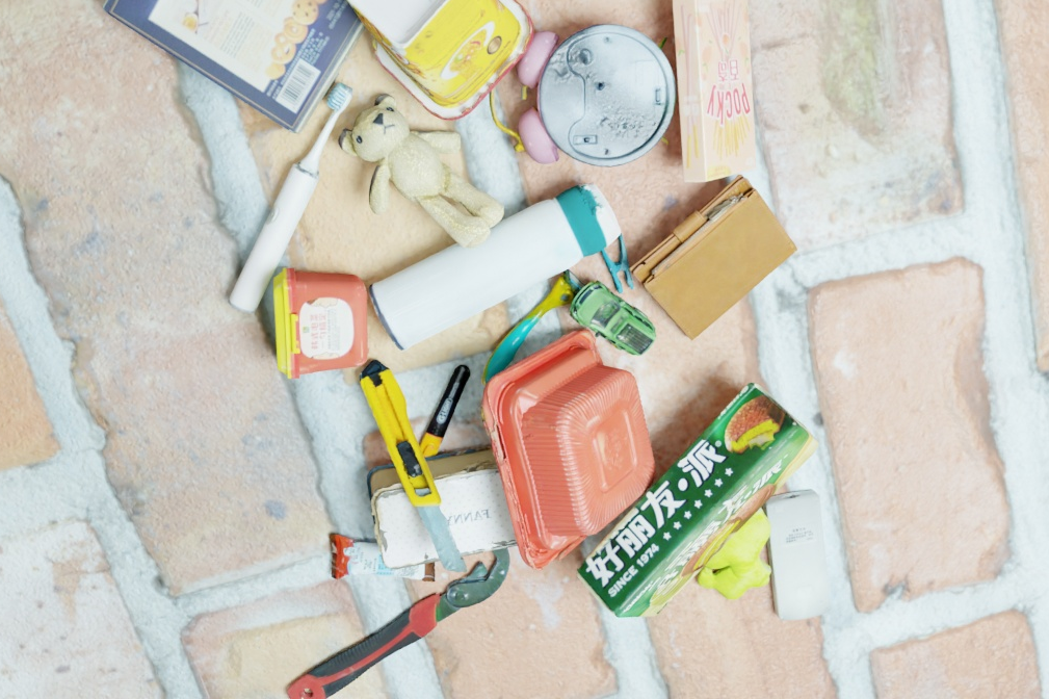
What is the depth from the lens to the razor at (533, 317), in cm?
88.6
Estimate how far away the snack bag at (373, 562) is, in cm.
93.2
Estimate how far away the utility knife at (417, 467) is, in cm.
85.2
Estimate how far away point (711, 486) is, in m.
0.86
